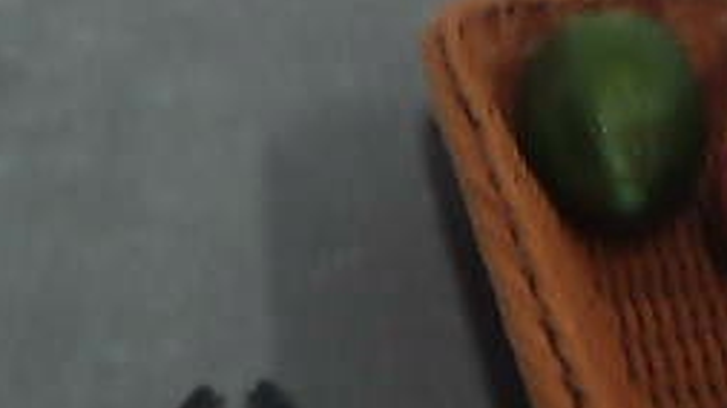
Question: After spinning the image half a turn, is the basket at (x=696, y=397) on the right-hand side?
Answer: no

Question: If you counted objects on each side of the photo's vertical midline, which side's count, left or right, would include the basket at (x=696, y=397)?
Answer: right

